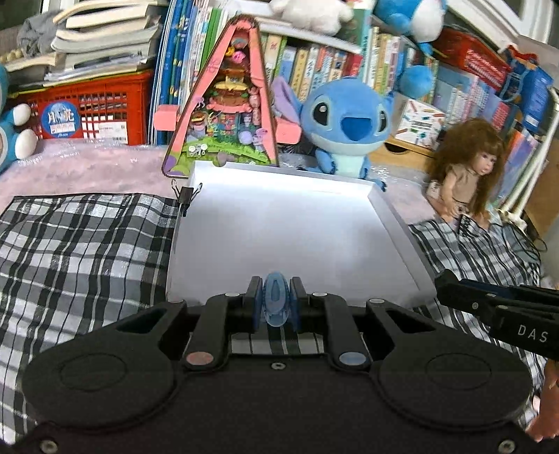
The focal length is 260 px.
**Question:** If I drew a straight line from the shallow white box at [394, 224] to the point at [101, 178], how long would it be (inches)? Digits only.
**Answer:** 17.8

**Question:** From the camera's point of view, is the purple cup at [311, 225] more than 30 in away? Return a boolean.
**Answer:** Purple cup not visible.

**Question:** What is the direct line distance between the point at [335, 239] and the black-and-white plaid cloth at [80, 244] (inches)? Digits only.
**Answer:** 12.7

